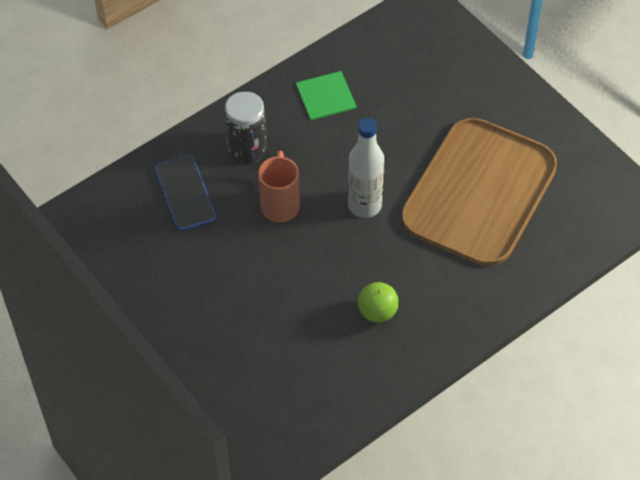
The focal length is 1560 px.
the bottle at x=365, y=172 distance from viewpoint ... 2.7 meters
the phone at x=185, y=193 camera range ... 2.8 meters
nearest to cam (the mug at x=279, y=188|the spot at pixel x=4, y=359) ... the mug at x=279, y=188
